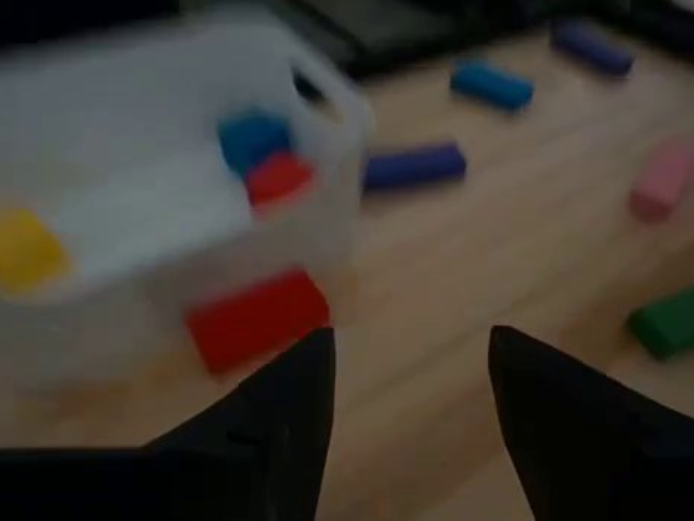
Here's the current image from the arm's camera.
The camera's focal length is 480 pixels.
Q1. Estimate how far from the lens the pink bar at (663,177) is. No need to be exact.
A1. Roughly 0.29 m

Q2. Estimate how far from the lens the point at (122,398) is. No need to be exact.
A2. Roughly 0.22 m

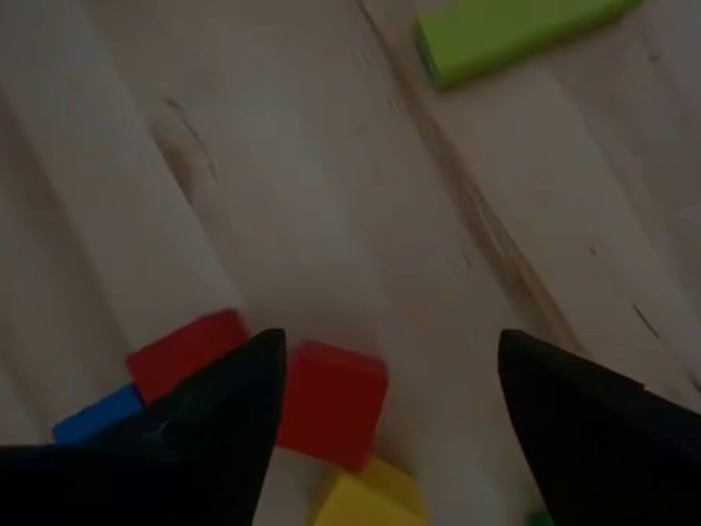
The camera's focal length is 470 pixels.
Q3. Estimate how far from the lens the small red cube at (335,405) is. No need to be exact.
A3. Roughly 0.14 m

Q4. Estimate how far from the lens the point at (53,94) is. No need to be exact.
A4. Roughly 0.18 m

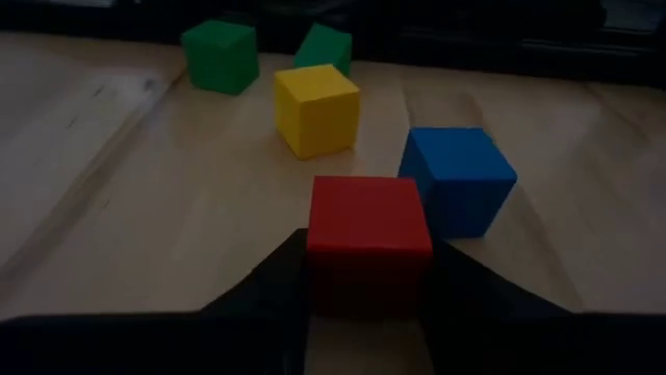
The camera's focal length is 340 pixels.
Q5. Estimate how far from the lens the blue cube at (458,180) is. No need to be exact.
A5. Roughly 0.10 m

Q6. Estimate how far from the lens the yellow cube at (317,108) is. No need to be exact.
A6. Roughly 0.14 m

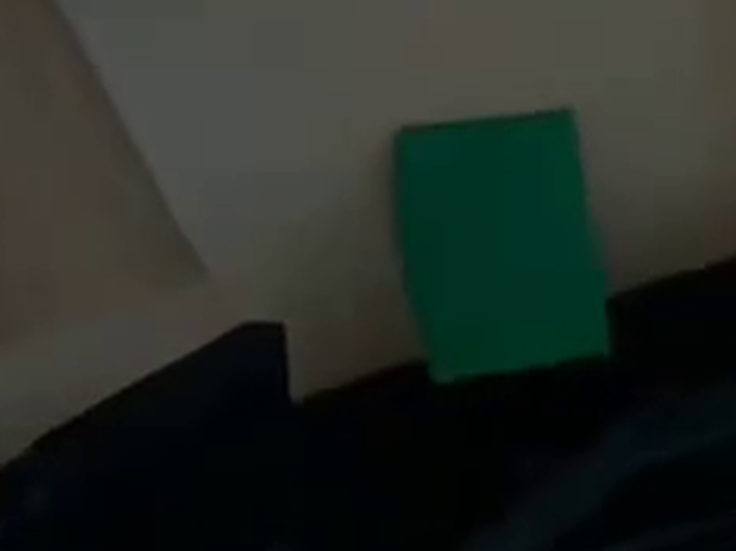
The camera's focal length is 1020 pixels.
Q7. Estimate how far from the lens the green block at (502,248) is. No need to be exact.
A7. Roughly 0.17 m

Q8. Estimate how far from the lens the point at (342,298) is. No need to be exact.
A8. Roughly 0.19 m

